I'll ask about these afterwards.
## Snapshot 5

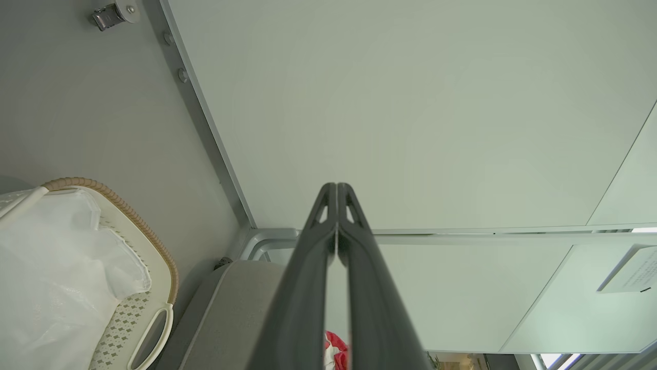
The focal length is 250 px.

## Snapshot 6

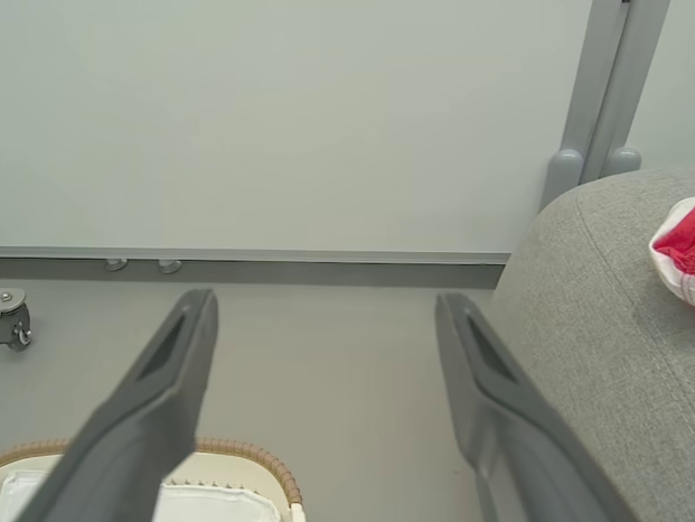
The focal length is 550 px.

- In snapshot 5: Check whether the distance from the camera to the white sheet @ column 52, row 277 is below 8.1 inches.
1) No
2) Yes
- 1
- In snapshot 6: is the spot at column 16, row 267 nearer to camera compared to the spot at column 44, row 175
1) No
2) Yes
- 1
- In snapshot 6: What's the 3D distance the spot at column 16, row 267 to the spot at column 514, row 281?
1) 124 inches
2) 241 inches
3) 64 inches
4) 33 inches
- 4
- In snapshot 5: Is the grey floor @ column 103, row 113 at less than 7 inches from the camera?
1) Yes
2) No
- 2
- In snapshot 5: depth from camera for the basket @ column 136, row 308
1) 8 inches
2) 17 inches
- 2
